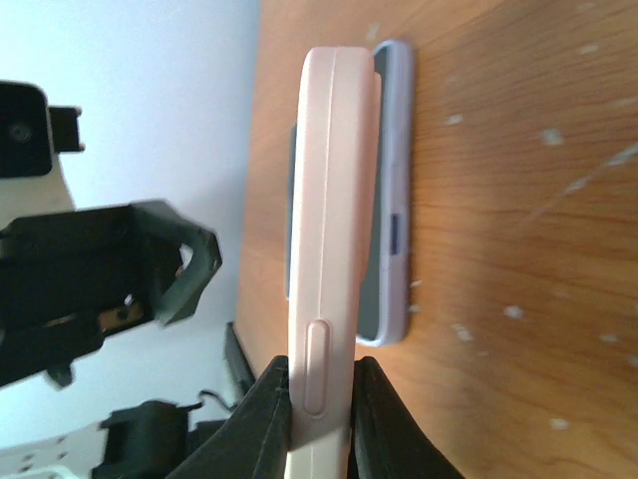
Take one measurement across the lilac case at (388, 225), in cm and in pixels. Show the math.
True size ≈ 14.5 cm
Endpoints: (381, 346), (399, 41)
Apparent size = √((399 - 381)² + (346 - 41)²) = 306 px
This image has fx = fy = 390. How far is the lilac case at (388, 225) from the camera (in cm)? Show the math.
Depth = focal length × true size / apparent size = 390 × 14.5 / 306 = 18.5 cm
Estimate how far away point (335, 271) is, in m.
0.067
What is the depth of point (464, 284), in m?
0.148
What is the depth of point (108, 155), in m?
0.634
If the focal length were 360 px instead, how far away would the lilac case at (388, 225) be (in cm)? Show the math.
Depth = focal length × true size / apparent size = 360 × 14.5 / 306 = 17.1 cm
